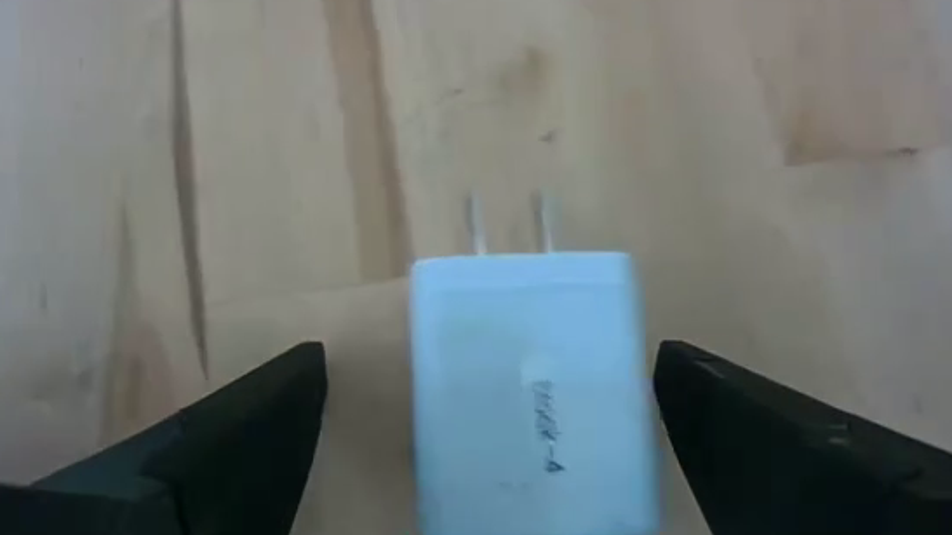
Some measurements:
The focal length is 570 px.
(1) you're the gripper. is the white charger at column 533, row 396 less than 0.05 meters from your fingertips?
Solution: Yes
